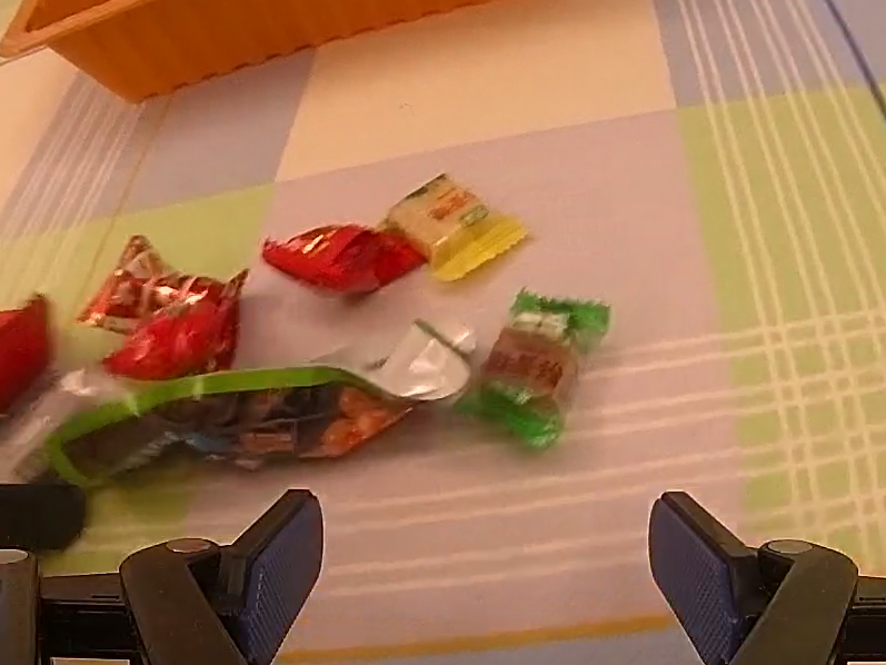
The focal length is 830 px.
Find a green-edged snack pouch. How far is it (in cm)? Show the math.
Location: (528, 380)
Endpoints: (506, 428), (573, 300)
Span in the image = sqrt((573 - 506)^2 + (428 - 300)^2) = 144 px
Real span ≈ 3.7 cm
Depth = focal length * real span / span in the image = 830 * 3.7 / 144 = 21.3 cm
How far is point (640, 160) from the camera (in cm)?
26.3
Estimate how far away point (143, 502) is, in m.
0.217
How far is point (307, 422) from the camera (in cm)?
20.5
